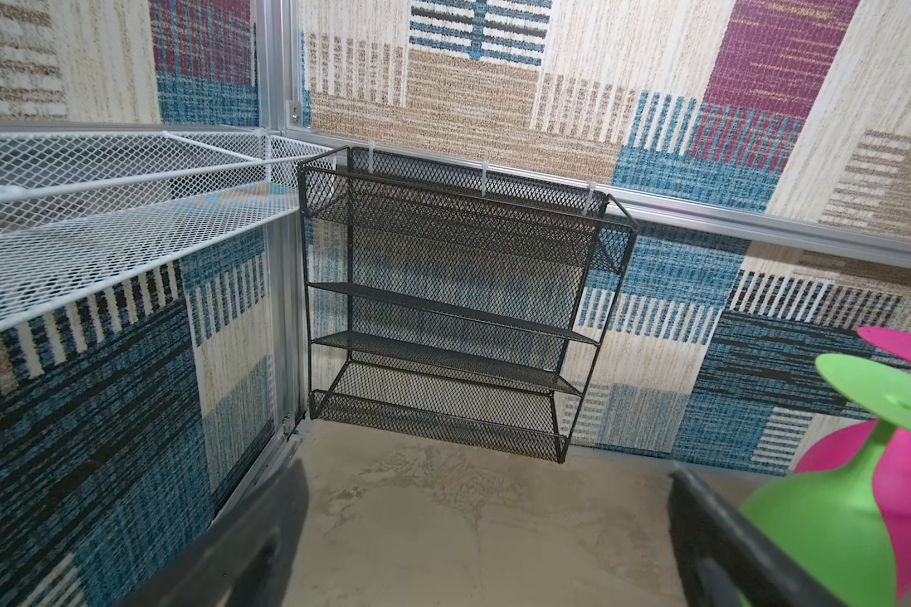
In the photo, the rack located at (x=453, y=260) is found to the left of the gripper.
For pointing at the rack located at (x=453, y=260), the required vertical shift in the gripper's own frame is down.
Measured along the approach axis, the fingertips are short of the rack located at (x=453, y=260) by 42.6 cm.
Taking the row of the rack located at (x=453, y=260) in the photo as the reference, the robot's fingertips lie below it.
